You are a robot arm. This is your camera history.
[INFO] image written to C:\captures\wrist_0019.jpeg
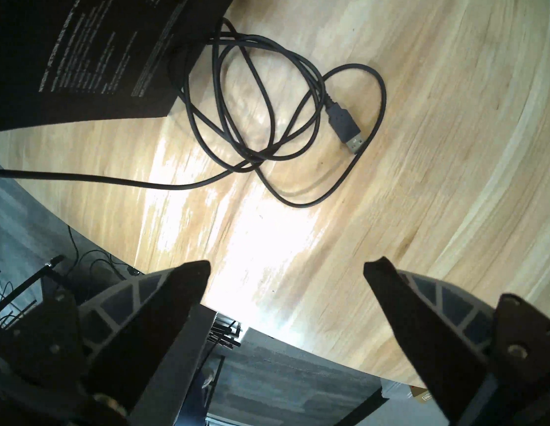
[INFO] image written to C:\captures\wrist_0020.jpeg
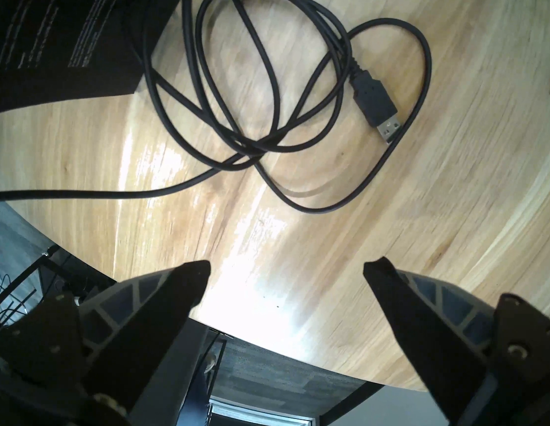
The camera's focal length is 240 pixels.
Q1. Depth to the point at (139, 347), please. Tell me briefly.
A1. 2.6 in from the camera.

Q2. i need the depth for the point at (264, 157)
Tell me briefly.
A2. It's 5.5 in away.

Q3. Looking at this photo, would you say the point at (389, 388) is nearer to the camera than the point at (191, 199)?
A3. no

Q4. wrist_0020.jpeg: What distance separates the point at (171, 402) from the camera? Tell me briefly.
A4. I'd estimate 12.6 in.

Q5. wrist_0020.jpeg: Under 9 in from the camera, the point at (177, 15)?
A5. yes

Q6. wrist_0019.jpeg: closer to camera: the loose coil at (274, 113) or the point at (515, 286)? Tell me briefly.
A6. That's the loose coil at (274, 113).

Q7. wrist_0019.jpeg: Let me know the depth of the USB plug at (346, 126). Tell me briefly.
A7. Roughly 6.5 in from the viewpoint.

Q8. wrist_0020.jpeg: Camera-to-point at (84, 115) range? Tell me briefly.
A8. Looks like 5.3 in.

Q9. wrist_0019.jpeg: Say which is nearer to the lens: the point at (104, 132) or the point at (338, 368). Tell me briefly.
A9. It's the point at (104, 132).

